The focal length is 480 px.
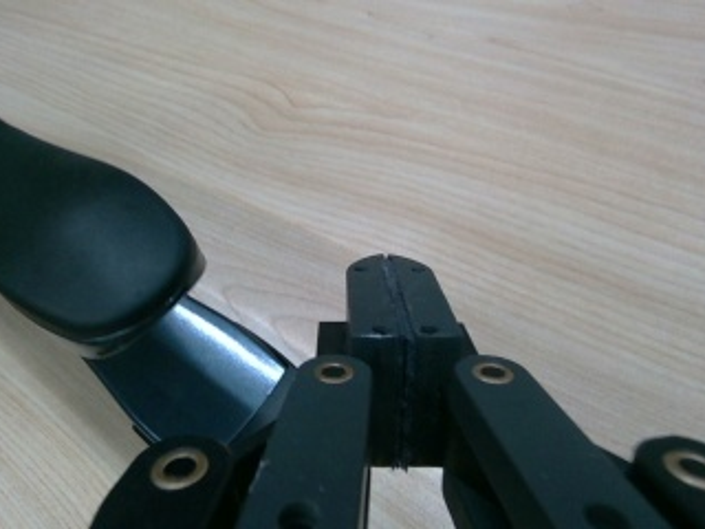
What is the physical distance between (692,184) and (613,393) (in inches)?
4.33

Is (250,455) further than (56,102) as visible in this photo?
No

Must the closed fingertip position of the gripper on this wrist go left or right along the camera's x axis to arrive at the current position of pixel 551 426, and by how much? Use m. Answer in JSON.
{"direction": "right", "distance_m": 0.017}

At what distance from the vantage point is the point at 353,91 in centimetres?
27.9

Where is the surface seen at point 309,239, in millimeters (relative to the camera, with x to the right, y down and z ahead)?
(-19, -11, 215)

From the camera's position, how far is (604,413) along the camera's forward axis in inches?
6.10

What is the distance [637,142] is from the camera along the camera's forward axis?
227 millimetres

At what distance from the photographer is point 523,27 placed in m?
0.298

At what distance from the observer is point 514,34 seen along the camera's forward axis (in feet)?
0.966

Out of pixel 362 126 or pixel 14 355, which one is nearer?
pixel 14 355

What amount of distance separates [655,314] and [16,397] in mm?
243

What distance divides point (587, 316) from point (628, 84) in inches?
5.88

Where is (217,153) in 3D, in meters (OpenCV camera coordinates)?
(-0.074, -0.061, 0.261)

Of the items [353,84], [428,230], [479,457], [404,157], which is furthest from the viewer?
[353,84]

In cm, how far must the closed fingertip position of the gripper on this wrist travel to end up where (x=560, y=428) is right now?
5.9

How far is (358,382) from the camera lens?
66mm

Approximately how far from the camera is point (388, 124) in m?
0.257

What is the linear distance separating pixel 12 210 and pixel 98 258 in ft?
0.130

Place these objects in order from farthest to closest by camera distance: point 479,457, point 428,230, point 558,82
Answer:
point 558,82 → point 428,230 → point 479,457

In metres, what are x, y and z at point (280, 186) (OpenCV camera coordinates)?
(-0.036, -0.039, 0.238)

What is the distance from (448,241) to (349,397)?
0.492 ft

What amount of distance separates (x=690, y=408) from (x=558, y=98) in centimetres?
16.7

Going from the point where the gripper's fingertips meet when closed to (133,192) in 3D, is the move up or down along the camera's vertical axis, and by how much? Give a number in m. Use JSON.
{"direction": "up", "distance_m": 0.027}

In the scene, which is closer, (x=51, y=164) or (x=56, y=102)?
(x=51, y=164)

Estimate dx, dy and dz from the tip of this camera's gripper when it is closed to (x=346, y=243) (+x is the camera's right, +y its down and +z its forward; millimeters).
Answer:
(-10, -16, 98)

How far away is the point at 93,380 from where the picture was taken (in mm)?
185

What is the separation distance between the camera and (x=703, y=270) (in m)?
0.182
